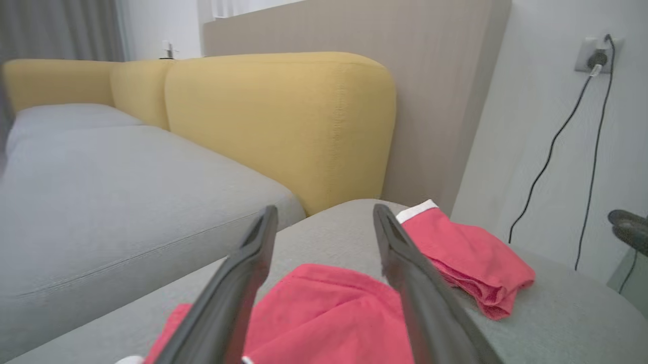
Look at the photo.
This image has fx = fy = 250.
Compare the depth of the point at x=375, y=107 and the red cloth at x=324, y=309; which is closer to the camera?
red cloth at x=324, y=309
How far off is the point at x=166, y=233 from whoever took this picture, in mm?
417
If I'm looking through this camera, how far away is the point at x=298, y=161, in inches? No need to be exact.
26
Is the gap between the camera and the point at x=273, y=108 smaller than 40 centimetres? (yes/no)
no
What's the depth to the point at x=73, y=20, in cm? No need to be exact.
217
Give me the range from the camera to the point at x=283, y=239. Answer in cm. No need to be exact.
39
